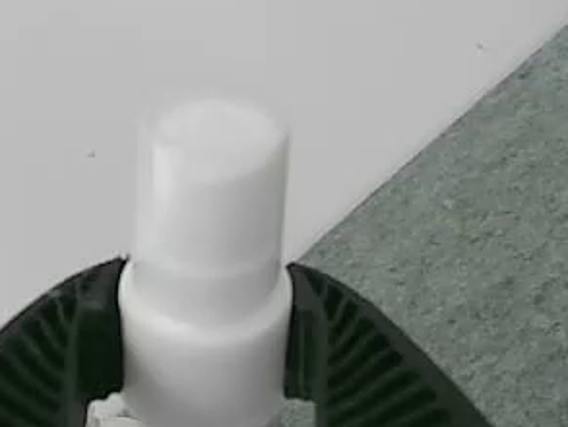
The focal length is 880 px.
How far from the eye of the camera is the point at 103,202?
429 millimetres

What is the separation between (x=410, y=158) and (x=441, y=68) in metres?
0.050

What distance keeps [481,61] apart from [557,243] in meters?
0.151

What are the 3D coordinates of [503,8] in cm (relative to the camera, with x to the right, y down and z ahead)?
(11.4, -10.7, 45.8)

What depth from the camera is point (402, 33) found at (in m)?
0.447

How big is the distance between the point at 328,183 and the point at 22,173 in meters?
0.159

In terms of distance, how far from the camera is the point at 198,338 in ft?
0.391

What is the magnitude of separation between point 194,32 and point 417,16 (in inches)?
4.61

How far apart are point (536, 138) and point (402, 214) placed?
0.229ft

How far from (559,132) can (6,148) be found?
253mm

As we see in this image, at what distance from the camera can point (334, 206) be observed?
466 millimetres

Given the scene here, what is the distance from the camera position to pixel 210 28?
1.358 feet

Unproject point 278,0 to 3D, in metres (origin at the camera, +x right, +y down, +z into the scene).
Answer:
(-0.002, -0.103, 0.419)

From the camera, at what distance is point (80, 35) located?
0.396 metres

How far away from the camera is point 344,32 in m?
0.437

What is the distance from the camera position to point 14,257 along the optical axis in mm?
432

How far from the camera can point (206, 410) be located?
4.94 inches

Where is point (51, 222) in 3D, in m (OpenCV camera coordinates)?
(-0.115, 0.005, 0.430)
